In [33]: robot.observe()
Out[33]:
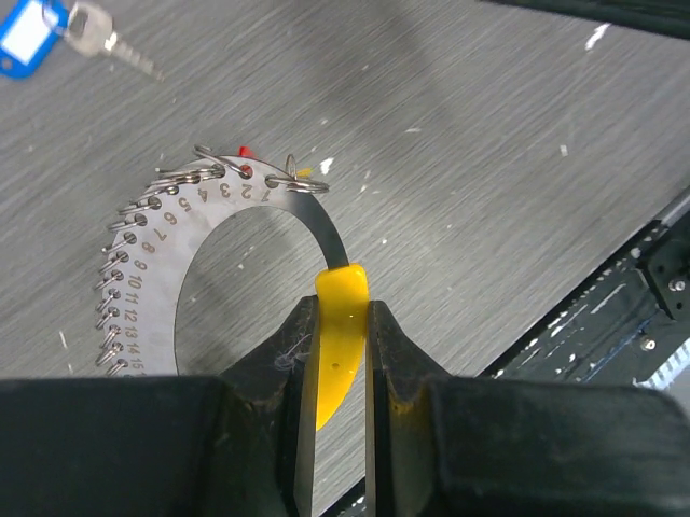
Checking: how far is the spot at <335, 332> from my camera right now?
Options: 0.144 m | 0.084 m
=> 0.144 m
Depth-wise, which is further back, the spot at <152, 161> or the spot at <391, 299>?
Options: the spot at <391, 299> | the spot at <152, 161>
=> the spot at <391, 299>
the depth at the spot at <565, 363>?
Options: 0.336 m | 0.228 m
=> 0.336 m
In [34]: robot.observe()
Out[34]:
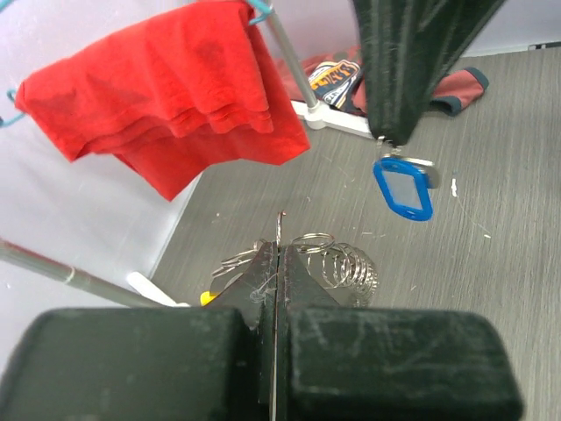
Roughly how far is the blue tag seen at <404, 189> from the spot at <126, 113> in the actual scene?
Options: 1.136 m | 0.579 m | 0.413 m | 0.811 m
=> 0.413 m
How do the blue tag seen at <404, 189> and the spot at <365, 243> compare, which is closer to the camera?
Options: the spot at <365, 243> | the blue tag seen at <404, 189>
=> the blue tag seen at <404, 189>
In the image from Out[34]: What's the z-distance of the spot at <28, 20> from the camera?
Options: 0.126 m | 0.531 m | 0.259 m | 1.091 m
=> 0.531 m
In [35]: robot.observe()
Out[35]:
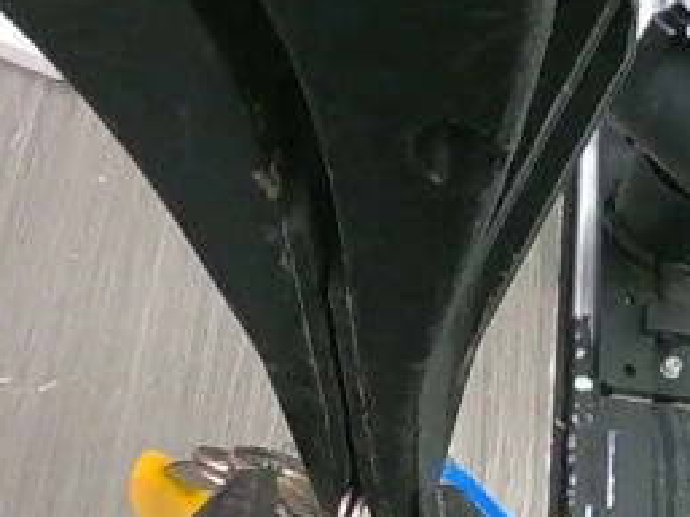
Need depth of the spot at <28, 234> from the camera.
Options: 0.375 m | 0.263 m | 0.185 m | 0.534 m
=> 0.534 m
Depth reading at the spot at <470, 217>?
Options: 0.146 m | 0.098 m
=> 0.098 m
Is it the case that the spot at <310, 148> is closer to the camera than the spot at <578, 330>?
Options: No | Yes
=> Yes
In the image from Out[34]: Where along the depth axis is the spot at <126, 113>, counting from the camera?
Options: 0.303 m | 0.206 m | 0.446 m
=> 0.446 m
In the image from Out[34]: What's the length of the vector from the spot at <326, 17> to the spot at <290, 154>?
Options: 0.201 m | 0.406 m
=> 0.406 m
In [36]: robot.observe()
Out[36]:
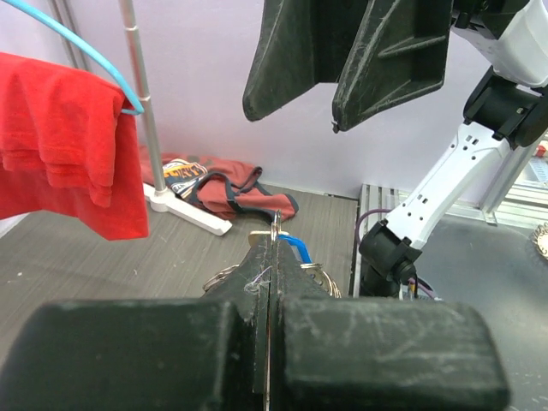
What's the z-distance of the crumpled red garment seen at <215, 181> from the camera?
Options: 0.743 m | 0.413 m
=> 0.743 m
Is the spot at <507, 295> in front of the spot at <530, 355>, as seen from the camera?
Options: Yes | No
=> No
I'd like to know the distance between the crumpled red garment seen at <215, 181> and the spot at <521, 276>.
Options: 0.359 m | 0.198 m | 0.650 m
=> 0.650 m
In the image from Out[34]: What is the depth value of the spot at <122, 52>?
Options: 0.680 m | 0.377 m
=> 0.377 m
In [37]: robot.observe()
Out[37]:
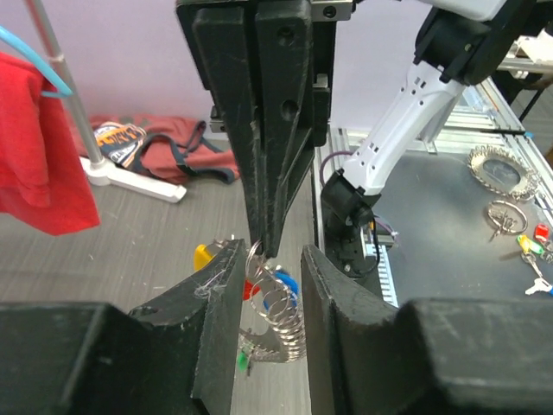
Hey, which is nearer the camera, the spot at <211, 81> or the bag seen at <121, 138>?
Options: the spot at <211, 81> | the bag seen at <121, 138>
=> the spot at <211, 81>
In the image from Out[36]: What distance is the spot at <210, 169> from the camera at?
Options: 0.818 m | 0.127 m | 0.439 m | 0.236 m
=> 0.818 m
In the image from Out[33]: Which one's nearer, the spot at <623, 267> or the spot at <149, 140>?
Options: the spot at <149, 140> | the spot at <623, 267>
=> the spot at <149, 140>
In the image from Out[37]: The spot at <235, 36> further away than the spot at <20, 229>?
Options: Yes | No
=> No
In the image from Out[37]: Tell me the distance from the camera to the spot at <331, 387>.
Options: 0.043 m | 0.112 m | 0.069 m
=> 0.069 m
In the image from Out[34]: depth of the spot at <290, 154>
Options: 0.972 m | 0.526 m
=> 0.526 m
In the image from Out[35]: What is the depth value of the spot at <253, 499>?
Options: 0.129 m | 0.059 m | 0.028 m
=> 0.129 m
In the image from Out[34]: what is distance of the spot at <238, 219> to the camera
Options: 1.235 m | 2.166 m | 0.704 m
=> 0.704 m
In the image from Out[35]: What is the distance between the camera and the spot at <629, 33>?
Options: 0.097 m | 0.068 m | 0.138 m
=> 0.138 m
